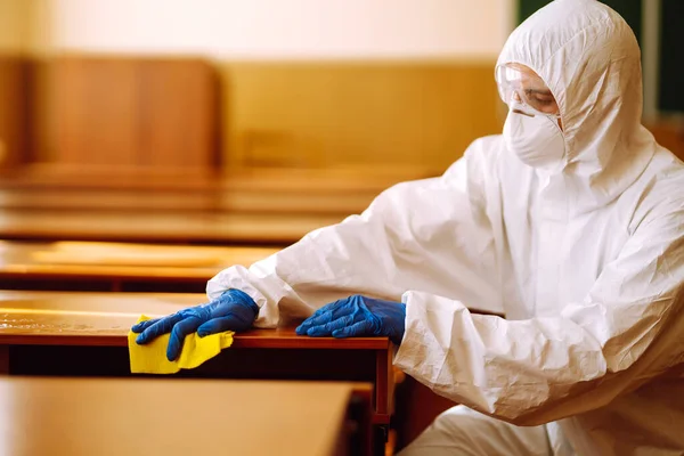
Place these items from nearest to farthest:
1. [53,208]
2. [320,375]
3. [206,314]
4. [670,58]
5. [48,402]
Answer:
[48,402] < [206,314] < [320,375] < [53,208] < [670,58]

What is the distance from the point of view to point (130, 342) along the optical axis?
1.49 metres

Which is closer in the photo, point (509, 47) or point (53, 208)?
point (509, 47)

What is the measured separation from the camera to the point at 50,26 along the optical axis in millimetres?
7379

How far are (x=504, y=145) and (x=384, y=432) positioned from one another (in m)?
0.72

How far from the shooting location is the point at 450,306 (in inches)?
60.5

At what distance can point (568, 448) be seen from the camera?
70.6 inches

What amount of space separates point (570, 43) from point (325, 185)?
4760 millimetres

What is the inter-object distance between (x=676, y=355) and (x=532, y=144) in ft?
1.60

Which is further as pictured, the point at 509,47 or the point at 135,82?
the point at 135,82

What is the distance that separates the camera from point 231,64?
23.9 feet

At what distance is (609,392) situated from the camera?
156cm

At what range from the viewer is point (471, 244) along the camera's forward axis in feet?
6.21

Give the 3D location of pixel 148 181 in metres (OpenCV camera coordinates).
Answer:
(-1.41, -0.34, 6.42)

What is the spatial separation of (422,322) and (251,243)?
190cm

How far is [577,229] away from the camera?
1.78 metres

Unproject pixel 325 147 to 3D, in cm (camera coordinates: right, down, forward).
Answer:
(-14, -68, 738)

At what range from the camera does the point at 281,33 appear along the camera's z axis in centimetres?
721

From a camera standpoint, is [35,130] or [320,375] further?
[35,130]

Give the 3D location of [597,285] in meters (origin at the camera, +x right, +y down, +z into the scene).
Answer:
(0.46, 0.10, 1.57)

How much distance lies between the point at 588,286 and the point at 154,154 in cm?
564

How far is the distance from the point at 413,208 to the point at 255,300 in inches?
17.6

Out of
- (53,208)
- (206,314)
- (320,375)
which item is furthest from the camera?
(53,208)
